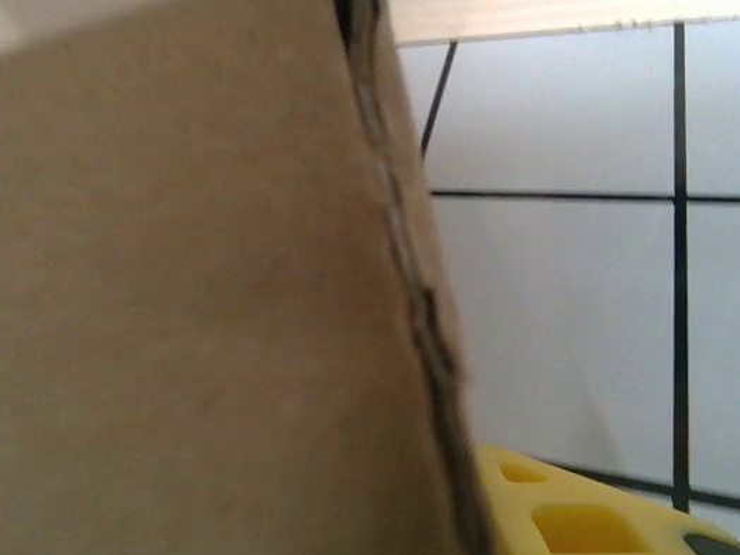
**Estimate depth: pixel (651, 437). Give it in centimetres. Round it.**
Depth: 16 centimetres.

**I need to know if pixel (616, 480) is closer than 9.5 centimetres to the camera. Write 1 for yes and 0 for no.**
0

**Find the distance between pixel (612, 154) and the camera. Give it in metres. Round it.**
I'd say 0.21 metres.

